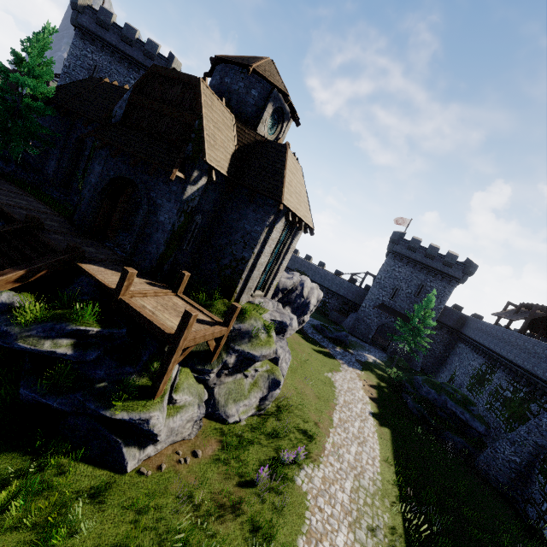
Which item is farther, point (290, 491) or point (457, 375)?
point (457, 375)

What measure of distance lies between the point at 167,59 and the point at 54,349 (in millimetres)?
39337

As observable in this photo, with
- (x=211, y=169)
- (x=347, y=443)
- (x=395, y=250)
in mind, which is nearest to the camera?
(x=211, y=169)

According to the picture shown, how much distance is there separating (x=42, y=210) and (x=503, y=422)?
35598 mm

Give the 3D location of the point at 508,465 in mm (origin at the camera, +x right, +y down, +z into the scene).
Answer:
(15548, 12716, 18125)

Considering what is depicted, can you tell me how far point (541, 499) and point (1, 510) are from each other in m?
25.2

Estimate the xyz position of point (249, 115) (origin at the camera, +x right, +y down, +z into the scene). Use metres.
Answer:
(-1.34, -8.98, 15.57)

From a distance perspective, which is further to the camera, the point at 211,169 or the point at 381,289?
the point at 381,289

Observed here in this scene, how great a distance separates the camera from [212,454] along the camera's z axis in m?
10.3

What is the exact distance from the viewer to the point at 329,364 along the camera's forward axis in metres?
25.2

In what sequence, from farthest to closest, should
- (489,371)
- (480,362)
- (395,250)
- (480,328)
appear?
1. (395,250)
2. (480,328)
3. (480,362)
4. (489,371)

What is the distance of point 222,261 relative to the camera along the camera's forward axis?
14.8 m

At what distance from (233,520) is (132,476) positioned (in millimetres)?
3380

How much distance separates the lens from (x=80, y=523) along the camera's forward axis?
22.0 ft

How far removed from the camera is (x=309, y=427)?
47.8 feet

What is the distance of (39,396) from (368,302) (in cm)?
4091

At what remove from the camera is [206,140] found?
12016 mm

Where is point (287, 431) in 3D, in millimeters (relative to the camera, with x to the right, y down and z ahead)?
(631, 7054, 12234)

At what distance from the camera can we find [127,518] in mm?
7227

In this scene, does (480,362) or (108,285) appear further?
(480,362)

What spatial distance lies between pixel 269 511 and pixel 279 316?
9506mm

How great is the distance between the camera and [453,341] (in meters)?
40.8

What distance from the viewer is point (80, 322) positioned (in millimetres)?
8609
